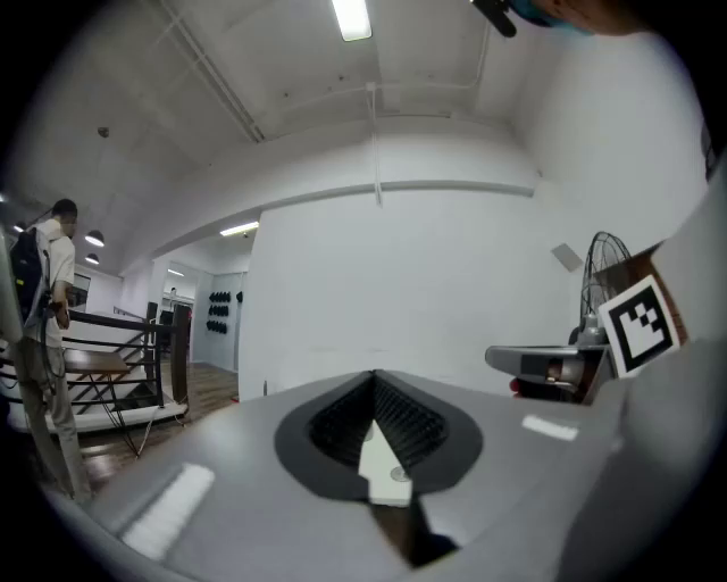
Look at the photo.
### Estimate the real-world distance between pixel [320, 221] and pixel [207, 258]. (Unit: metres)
Looks like 4.51 metres.

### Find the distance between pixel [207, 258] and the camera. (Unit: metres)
The camera is 3.51 metres from pixel [207, 258].

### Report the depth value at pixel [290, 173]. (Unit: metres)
Somewhere near 1.31 metres.

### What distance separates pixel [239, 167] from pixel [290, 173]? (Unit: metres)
Roughly 1.03 metres in a straight line.

